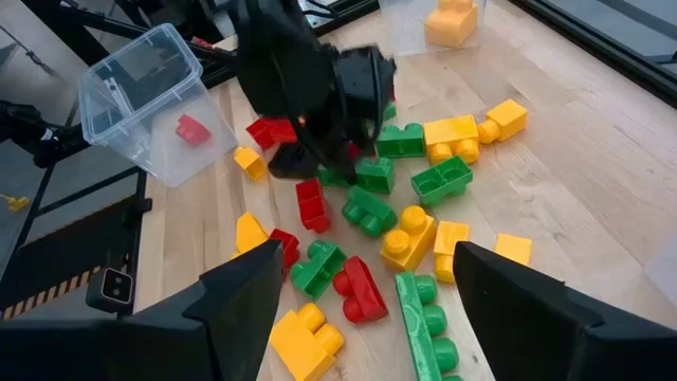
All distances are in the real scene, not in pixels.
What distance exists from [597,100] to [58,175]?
314.9 centimetres

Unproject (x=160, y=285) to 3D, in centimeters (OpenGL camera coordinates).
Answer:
(-25.0, -12.9, -47.2)

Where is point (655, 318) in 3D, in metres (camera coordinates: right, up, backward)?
(0.270, -0.108, -0.290)

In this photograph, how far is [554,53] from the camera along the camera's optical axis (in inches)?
19.43

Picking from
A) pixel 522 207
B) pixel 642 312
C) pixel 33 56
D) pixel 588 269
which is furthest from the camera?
pixel 33 56

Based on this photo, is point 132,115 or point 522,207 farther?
point 132,115

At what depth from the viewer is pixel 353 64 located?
314 millimetres

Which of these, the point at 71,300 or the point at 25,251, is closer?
the point at 71,300

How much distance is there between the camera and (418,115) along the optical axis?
0.507m

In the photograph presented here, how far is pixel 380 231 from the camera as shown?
0.402 metres

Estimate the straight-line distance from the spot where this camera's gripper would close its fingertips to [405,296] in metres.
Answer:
0.240

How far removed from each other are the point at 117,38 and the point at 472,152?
0.664 m

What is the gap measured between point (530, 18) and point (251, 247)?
0.564 m

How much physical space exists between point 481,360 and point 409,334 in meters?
0.070

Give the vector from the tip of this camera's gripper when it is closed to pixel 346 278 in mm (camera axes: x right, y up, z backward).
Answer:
(-4, -74, -257)

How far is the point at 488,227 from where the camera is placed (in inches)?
14.93

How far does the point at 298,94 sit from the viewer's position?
28.8cm

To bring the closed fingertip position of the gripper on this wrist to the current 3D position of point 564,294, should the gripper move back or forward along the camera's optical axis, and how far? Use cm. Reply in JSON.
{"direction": "back", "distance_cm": 3.9}

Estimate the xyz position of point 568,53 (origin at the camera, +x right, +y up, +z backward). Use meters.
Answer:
(0.328, 0.200, -0.485)

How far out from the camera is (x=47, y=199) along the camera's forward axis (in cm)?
233.3

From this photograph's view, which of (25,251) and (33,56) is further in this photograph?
(33,56)

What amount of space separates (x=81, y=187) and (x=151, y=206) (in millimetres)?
2223

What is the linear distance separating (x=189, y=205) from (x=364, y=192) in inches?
11.75

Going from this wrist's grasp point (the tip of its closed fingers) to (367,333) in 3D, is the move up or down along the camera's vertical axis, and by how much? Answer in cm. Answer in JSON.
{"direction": "down", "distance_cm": 12.8}

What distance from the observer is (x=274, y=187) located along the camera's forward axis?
1.673 ft

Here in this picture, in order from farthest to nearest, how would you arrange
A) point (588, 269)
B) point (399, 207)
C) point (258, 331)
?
point (399, 207) > point (588, 269) > point (258, 331)

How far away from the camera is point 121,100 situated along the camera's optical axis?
62.3 cm
